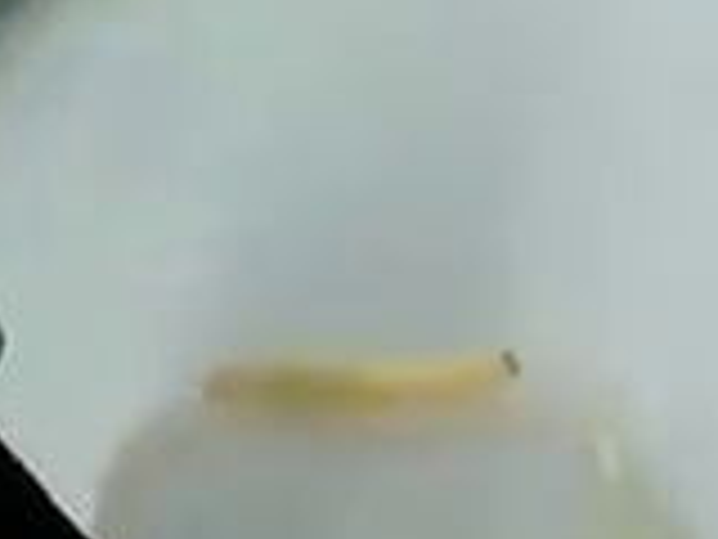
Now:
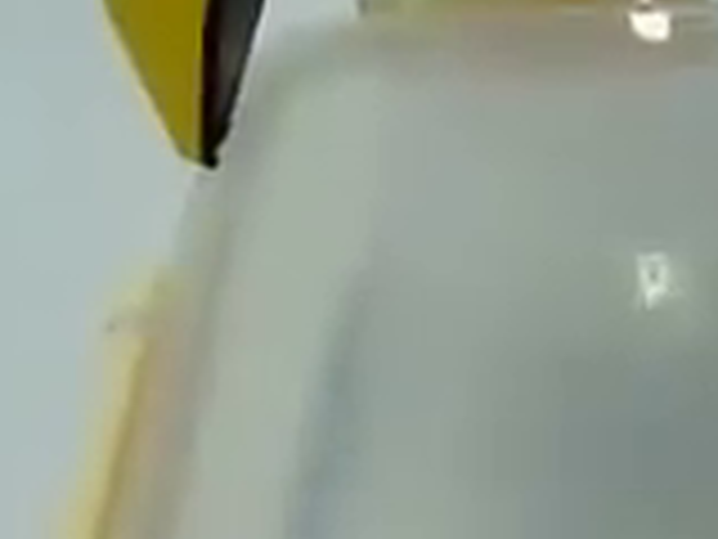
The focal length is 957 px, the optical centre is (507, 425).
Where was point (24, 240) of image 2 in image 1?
out of view
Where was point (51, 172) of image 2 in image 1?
hidden
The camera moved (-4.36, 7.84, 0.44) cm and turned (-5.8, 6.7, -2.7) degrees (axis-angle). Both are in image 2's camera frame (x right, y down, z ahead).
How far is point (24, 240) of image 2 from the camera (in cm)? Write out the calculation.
Match in image 1: out of view, so can't triangulate
Depth by eye ~ 25.5 cm
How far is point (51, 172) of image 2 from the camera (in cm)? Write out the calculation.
Match in image 1: hidden, so can't triangulate
Depth by eye ~ 26.5 cm
